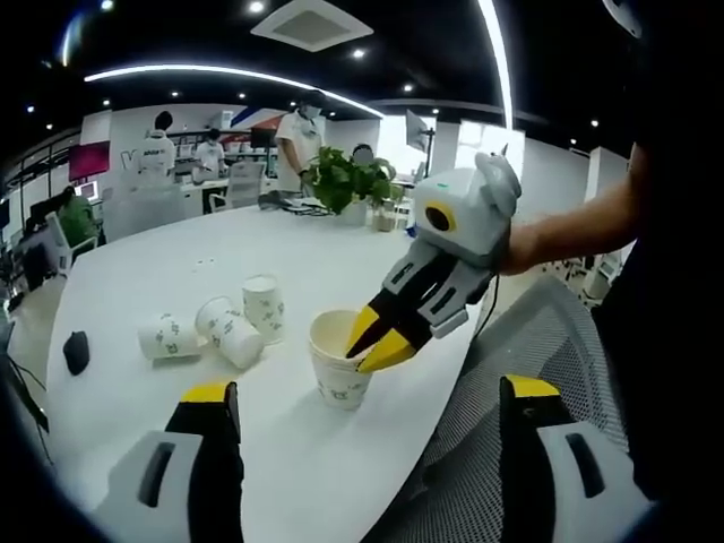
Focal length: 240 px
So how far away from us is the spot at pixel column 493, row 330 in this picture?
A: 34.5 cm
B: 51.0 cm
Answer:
A: 34.5 cm
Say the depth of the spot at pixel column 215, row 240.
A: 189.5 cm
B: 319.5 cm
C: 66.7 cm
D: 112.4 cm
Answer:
C: 66.7 cm
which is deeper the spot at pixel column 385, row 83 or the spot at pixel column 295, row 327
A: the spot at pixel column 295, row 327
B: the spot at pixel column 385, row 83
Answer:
B: the spot at pixel column 385, row 83
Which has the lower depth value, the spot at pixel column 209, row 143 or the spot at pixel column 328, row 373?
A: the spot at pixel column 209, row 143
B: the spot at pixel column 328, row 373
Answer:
B: the spot at pixel column 328, row 373
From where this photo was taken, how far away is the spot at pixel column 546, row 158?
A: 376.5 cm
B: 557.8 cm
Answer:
A: 376.5 cm
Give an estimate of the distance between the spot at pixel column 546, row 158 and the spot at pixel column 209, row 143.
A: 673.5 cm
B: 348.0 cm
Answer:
A: 673.5 cm
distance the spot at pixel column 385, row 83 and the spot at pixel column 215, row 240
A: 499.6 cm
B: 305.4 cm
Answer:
A: 499.6 cm
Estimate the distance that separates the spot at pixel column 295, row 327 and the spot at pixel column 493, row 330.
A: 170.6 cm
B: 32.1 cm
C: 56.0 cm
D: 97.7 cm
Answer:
B: 32.1 cm
